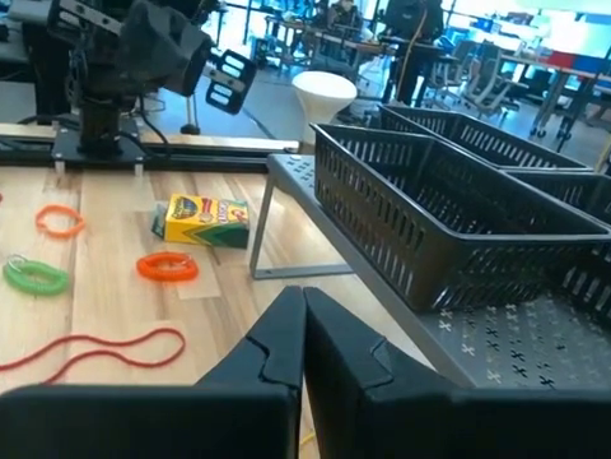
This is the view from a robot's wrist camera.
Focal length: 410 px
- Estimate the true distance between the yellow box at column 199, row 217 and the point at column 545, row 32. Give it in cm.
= 491.6
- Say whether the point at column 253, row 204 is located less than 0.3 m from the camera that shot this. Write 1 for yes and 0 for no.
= 0
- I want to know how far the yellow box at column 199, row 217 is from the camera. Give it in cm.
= 47.2
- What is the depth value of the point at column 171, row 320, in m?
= 0.356
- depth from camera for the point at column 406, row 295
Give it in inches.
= 8.7
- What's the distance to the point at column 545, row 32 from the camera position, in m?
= 4.259
